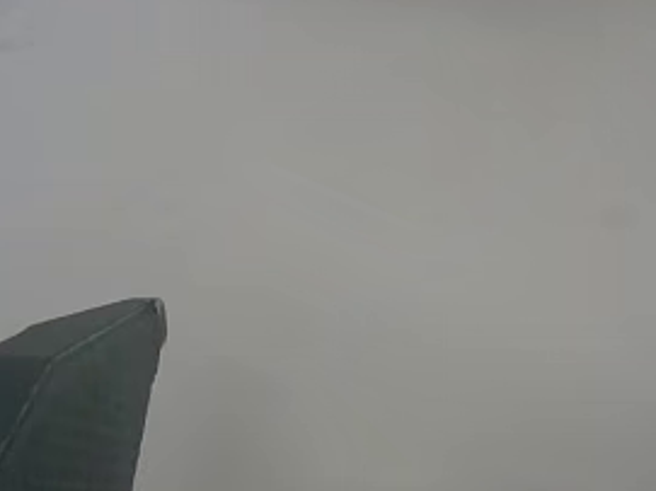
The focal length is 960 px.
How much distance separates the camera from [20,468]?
70mm

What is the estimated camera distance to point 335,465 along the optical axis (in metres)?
0.117

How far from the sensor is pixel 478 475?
0.374 ft

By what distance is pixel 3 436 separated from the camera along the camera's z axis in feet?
0.226

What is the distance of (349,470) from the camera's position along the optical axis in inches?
4.57

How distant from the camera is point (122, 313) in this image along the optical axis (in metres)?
0.094

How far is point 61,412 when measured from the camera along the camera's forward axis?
0.253 feet
